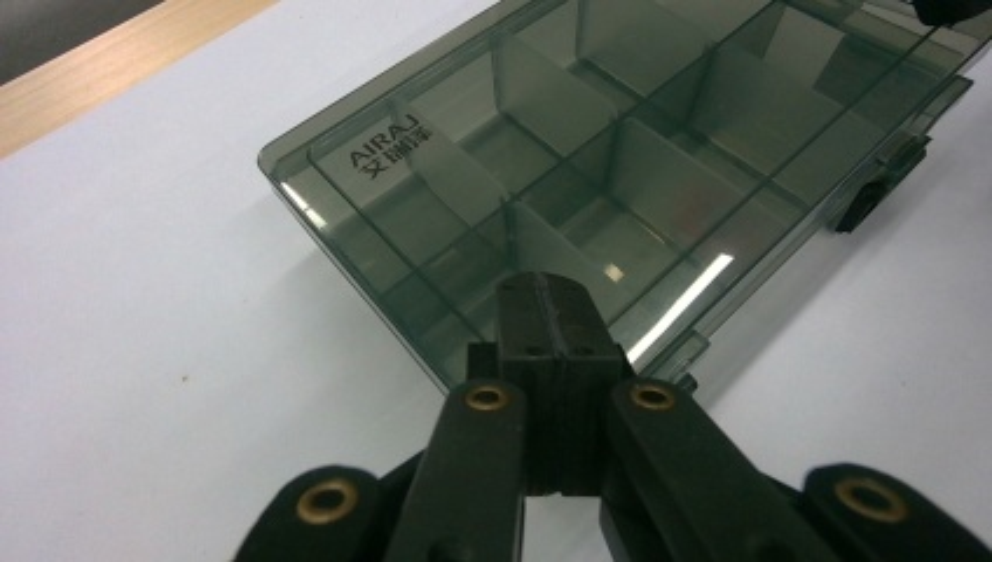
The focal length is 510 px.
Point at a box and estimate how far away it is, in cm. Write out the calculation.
Location: (609, 151)
Opposite edges: (279, 195), (885, 195)
Apparent span = 885 - 279 = 606 px
Real span: about 19.6 cm
Depth = focal length * real span / apparent span = 510 * 19.6 / 606 = 16.5 cm
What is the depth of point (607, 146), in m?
0.170
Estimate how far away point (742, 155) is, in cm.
19.4
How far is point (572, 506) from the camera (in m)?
0.151
